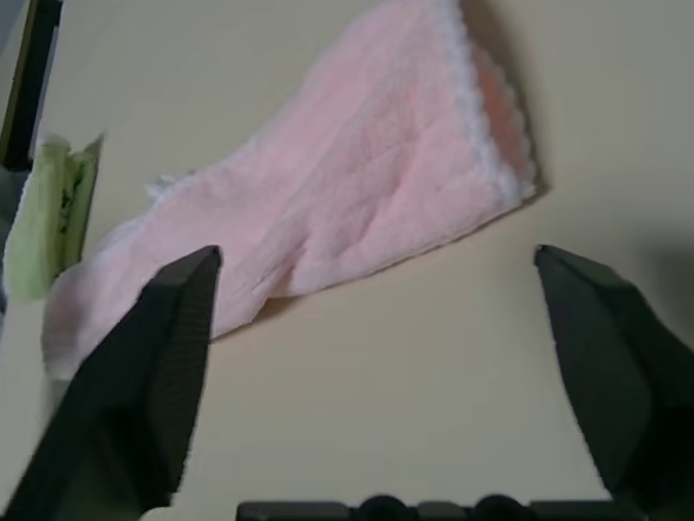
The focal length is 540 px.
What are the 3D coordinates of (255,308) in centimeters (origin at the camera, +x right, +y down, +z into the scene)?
(-4.9, 2.5, 29.3)

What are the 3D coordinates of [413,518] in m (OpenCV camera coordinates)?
(0.008, 0.029, 0.063)

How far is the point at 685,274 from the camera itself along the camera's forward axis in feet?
0.529

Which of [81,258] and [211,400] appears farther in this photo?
[81,258]

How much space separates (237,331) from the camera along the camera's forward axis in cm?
32.1

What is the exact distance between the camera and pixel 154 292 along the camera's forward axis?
0.103 metres

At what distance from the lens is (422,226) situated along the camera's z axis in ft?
0.741

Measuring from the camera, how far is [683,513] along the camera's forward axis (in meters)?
0.077

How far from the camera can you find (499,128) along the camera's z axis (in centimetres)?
20.5

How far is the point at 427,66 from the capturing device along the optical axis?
0.737ft

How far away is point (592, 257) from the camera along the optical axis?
0.590 feet

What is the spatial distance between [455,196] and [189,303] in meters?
0.137

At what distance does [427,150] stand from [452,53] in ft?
0.132

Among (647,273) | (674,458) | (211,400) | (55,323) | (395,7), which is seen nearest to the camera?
(674,458)

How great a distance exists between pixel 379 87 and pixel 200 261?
0.155m

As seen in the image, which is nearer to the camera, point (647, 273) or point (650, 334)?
point (650, 334)

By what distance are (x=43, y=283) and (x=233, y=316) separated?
328mm

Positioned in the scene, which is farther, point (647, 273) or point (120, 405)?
point (647, 273)

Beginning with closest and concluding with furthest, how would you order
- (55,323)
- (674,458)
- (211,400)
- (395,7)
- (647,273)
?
(674,458), (647,273), (395,7), (211,400), (55,323)

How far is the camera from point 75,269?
1.521 feet

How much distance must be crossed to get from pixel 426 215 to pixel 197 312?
13.3cm

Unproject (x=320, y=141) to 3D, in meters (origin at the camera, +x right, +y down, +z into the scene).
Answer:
(-0.014, -0.060, 0.269)
